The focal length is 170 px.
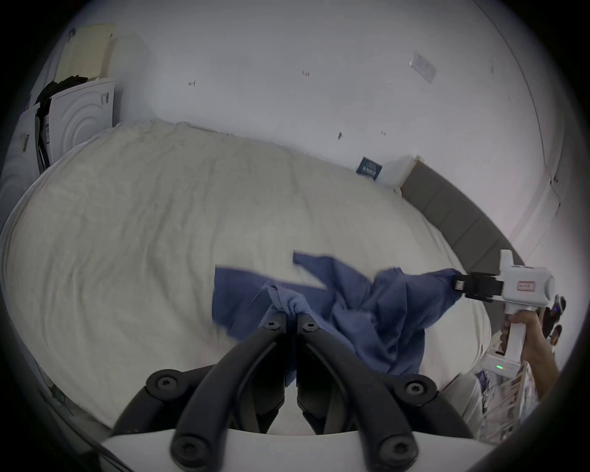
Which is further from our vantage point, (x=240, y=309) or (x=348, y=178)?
(x=348, y=178)

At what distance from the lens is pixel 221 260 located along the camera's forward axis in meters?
0.267

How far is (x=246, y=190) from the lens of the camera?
1.415ft

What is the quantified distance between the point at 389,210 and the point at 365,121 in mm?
638

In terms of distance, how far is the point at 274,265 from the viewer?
0.301 meters

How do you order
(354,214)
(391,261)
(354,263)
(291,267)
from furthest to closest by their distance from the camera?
(354,214)
(391,261)
(354,263)
(291,267)

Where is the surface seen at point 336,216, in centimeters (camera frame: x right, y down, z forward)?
(11.9, -6.0, 50.0)

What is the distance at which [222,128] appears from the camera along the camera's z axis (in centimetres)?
88.2

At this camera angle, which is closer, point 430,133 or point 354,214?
point 354,214

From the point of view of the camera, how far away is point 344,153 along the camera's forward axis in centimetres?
105.2

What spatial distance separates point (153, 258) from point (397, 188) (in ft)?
4.554

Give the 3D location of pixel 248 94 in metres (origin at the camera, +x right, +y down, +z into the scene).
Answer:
(-0.268, -0.813, 0.762)

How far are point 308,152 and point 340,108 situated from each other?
0.350 metres

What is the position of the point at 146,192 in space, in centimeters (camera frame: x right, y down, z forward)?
(-34.0, -10.2, 29.6)

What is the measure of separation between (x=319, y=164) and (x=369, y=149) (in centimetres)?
46.9

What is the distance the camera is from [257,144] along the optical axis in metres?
0.798

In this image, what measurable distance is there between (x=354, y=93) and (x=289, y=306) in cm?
117.7

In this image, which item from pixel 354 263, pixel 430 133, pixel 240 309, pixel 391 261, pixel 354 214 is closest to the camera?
pixel 240 309

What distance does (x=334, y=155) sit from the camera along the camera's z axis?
1.062 meters

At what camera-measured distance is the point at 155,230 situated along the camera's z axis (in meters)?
0.249

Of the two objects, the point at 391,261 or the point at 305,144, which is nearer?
the point at 391,261

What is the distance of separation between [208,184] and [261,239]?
0.213 metres

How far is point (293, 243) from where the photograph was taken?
357mm
